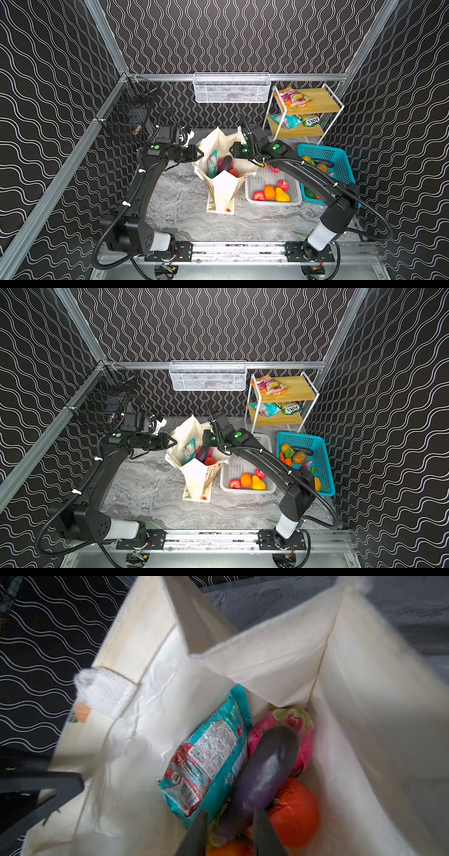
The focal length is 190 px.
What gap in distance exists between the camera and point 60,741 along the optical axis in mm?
161

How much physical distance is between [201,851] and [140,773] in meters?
0.160

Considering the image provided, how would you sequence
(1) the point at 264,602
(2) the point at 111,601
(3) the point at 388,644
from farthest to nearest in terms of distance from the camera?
(2) the point at 111,601, (1) the point at 264,602, (3) the point at 388,644

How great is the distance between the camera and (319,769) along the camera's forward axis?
238 mm

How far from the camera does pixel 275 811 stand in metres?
0.216

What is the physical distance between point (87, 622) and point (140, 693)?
513 mm

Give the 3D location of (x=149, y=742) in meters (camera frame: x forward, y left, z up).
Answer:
(0.206, 0.081, -0.027)

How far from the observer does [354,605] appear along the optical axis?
0.216 feet

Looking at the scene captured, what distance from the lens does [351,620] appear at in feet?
0.233

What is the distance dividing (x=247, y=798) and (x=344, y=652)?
0.606 feet

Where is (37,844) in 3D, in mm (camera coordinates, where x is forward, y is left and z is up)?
(157, 150, -97)

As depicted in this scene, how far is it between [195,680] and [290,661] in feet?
0.331

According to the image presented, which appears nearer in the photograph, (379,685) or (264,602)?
(379,685)

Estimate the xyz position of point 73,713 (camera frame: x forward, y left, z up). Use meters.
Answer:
(0.156, 0.123, 0.002)

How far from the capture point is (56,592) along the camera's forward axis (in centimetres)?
45.8

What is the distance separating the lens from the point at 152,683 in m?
0.162

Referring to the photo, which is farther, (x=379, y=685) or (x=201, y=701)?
(x=201, y=701)

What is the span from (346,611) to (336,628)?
0.044ft

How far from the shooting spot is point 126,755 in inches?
7.73

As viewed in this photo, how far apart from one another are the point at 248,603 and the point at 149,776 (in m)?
0.403

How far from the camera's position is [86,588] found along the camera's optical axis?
50.5 cm

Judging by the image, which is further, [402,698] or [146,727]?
[146,727]

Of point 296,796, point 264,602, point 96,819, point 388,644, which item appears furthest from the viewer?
point 264,602
